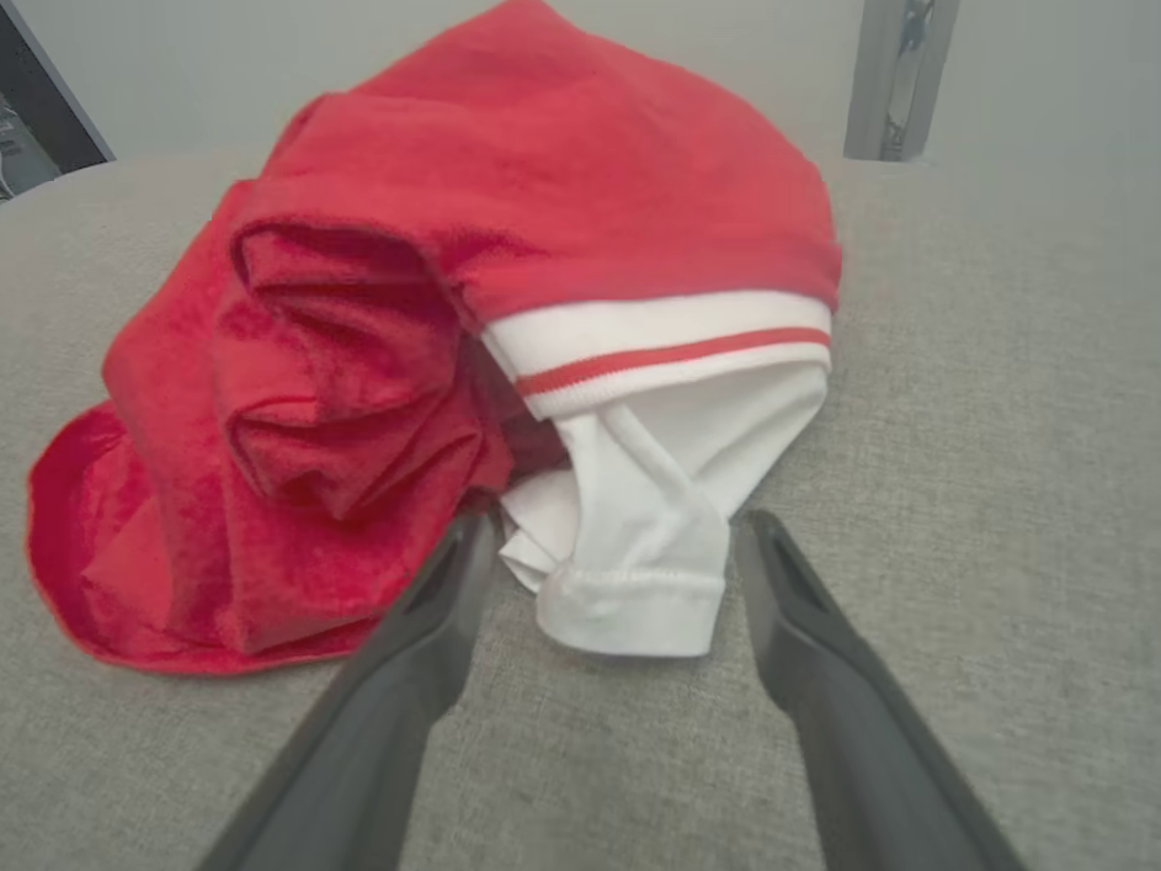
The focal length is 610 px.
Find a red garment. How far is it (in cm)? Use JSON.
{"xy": [537, 173], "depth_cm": 10.8}
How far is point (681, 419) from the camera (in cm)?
12.0
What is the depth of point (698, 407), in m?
0.122
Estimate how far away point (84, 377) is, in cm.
24.0
